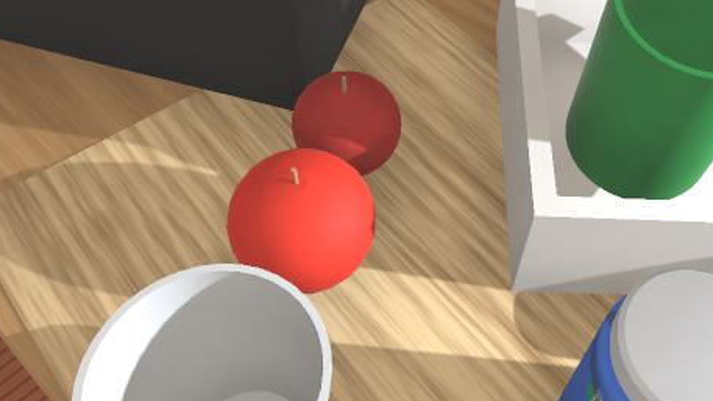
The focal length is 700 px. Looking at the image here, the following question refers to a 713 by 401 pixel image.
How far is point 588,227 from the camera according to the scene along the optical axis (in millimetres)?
312

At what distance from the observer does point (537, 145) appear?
329 mm

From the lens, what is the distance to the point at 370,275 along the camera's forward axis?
38.0 cm

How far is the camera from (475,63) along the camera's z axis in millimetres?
462

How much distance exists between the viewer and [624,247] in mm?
325

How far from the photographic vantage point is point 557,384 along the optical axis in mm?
342
